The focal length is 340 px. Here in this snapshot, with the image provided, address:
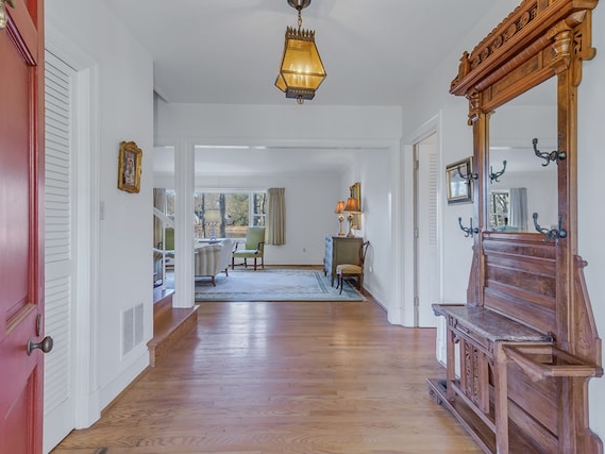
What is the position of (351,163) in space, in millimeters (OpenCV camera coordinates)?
(968, -1263, 6721)

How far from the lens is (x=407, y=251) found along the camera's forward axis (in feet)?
11.9

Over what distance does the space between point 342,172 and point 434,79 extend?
16.8 ft

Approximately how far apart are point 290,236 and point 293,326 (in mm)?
5089

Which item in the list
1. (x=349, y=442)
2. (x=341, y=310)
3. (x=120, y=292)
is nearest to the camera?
(x=349, y=442)

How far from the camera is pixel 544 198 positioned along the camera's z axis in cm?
147

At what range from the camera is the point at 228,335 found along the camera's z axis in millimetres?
3319

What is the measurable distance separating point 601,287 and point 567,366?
0.31m

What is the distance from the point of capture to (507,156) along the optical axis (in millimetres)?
1719

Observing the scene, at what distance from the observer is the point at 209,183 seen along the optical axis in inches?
333

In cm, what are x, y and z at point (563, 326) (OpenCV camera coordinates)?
(104, 40, 135)

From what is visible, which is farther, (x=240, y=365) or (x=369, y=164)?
(x=369, y=164)

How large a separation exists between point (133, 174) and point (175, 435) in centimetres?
159

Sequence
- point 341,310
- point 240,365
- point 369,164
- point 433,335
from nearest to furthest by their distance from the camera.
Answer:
point 240,365
point 433,335
point 341,310
point 369,164

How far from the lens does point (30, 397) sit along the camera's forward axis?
92cm

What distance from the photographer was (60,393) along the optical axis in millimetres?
1748

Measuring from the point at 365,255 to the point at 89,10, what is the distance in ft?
15.0

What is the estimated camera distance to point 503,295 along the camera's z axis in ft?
5.69

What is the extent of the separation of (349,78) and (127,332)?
268cm

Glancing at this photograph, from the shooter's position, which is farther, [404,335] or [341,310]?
[341,310]

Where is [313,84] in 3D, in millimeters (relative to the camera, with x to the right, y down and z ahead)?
(55, -734, 1749)

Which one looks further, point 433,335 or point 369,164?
point 369,164

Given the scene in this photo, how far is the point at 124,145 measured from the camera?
2.15m
